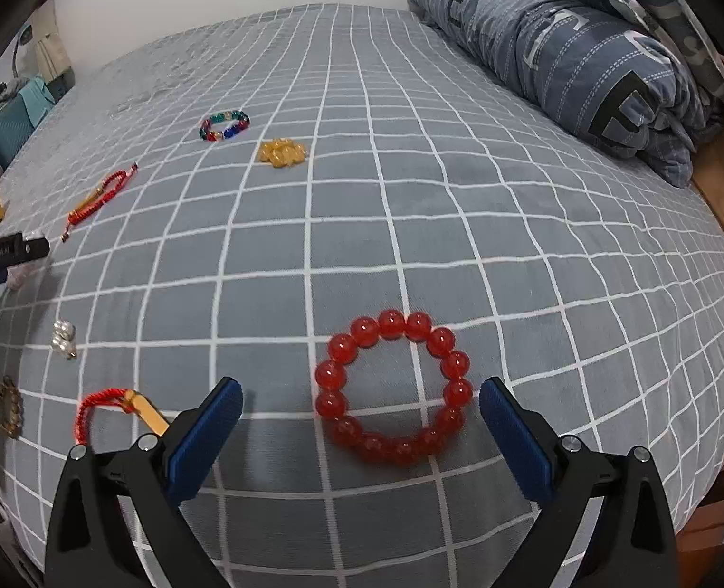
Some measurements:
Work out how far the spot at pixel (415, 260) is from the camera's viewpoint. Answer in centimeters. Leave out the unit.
16.0

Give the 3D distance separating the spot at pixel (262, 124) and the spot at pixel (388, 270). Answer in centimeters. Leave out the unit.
21.5

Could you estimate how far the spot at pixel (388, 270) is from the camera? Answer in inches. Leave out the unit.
6.1

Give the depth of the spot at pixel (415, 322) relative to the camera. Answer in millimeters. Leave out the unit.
138

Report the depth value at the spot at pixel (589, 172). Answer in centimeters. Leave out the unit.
22.2

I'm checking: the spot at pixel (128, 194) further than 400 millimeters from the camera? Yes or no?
No

